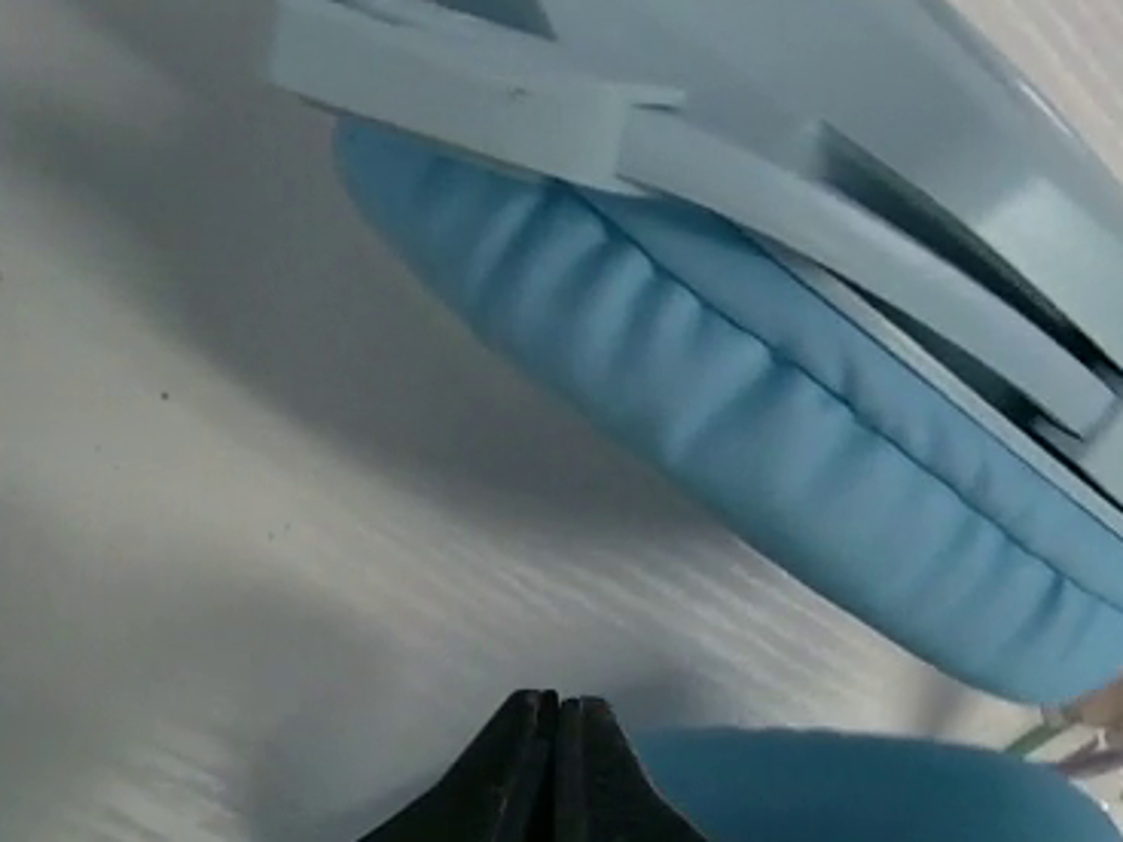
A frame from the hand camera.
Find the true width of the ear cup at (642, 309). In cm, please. The width of the ear cup at (642, 309) is 1.9 cm.
